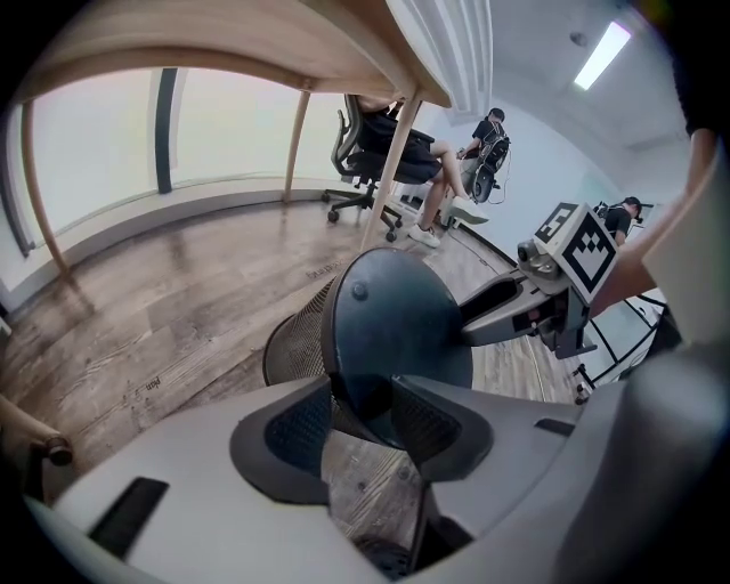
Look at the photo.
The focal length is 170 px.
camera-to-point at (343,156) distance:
33.0 in
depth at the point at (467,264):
55.2 in
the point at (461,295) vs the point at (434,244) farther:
the point at (434,244)
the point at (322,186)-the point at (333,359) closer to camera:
the point at (333,359)
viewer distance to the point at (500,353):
25.8 in
